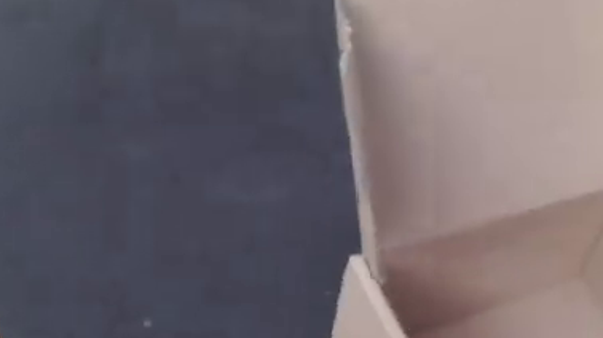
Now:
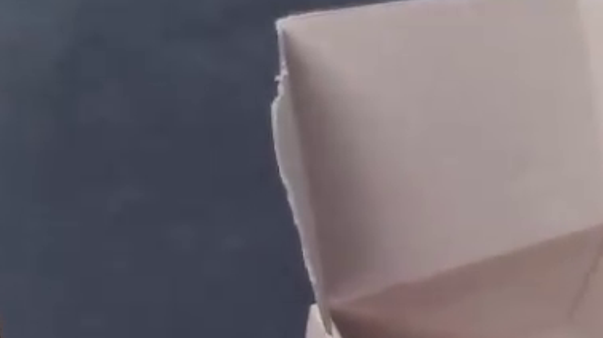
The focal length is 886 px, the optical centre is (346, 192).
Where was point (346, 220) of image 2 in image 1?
[392, 174]
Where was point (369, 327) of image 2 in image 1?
[409, 275]
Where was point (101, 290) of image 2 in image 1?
[137, 237]
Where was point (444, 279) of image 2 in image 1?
[477, 232]
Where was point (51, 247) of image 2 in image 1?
[87, 194]
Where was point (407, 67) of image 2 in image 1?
[452, 32]
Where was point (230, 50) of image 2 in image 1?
[256, 5]
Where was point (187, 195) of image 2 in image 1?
[219, 145]
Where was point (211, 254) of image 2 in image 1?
[244, 203]
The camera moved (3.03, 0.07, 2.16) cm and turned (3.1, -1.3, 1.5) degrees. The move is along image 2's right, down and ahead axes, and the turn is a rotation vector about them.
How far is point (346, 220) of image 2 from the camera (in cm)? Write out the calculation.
In image 1: (392, 174)
Lens distortion: small
Corrected for the turn = (392, 174) rotated by (-3.1, 1.3, -1.5) degrees = (412, 220)
Shift in x = 412 - 346 = 66 px
Pixels from centre = 412 - 346 = 66 px
Depth = (focal length · move right - pixels from centre · move ahead) / shift = (886 · 3.03 - 66 · 2.16) / 66 = (2684.58 - 142.56) / 66 = 2542.02 / 66 = 38.5 cm
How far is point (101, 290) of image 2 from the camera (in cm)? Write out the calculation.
In image 1: (137, 237)
Lens distortion: too large to triangulate
Depth by eye ≈ 48.7 cm
